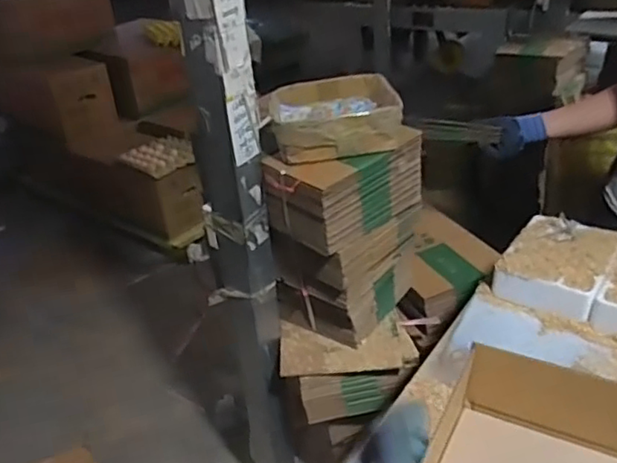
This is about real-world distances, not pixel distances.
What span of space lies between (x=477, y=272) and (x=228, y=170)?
32.64 inches

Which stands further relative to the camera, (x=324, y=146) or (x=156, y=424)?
(x=156, y=424)

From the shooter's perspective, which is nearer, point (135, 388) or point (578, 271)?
point (578, 271)

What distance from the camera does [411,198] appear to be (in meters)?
1.24

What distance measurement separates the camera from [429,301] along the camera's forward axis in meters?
1.51

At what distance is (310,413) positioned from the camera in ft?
4.42

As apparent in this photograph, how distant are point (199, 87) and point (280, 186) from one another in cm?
22.4

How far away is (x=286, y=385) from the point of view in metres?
1.55

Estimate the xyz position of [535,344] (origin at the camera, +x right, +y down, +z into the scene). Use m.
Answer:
(0.415, 0.207, 1.076)

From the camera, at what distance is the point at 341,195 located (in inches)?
42.51

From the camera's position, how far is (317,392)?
1318mm

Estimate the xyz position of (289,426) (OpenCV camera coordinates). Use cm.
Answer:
(-5.3, 53.4, 158.0)

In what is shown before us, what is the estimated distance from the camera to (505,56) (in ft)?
7.95

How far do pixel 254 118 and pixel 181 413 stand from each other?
4.139ft

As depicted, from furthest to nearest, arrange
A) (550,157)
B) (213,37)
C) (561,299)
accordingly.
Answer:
(550,157)
(561,299)
(213,37)

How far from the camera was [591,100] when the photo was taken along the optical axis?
4.508 feet

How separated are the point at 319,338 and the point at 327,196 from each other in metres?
0.43

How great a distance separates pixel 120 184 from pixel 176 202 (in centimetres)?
47.2

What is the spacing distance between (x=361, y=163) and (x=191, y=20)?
0.39 metres

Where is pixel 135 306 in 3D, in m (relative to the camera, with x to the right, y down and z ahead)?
(-0.792, 0.344, 2.685)

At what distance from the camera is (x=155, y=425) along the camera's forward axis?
1964 mm

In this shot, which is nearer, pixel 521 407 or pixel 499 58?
pixel 521 407

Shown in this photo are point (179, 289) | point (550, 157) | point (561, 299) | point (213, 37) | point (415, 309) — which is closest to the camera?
point (213, 37)
